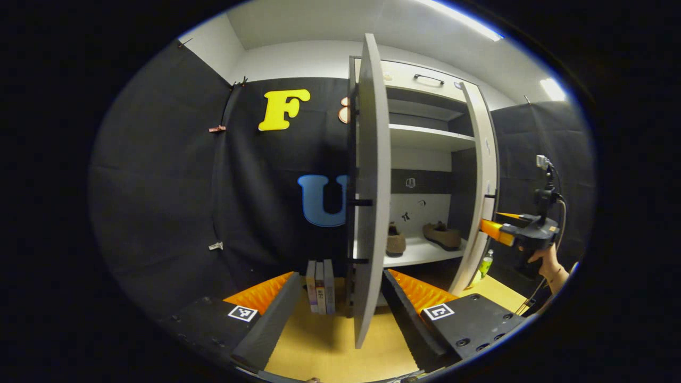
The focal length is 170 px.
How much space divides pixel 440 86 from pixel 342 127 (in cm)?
55.9

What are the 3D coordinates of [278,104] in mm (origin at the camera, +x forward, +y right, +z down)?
(770, -340, -558)

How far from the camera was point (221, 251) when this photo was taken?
0.743 metres

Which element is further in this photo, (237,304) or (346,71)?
(346,71)

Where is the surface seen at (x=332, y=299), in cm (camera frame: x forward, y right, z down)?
(57.8, -3.2, 49.6)

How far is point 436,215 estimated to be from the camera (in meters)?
0.748

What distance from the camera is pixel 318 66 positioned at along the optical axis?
77.0 centimetres

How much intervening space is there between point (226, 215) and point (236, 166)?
1.006 feet

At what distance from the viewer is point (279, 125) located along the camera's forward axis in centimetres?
79.2

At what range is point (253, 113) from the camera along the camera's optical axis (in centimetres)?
75.3

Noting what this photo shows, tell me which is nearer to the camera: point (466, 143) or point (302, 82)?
point (466, 143)

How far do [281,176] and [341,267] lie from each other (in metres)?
0.701

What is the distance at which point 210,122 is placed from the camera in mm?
598

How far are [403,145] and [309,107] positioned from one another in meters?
0.544

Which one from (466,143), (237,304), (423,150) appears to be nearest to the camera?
(237,304)

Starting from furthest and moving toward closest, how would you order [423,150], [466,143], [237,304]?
1. [423,150]
2. [466,143]
3. [237,304]

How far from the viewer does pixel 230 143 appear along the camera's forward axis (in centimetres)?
73.2

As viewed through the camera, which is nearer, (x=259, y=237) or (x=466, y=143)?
(x=466, y=143)

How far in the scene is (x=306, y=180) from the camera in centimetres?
86.4

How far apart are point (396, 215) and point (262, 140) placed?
0.800m

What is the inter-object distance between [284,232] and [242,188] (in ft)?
1.163

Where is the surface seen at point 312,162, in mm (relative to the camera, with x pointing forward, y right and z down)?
(854, -144, -185)

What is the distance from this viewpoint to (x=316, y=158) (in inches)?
33.61
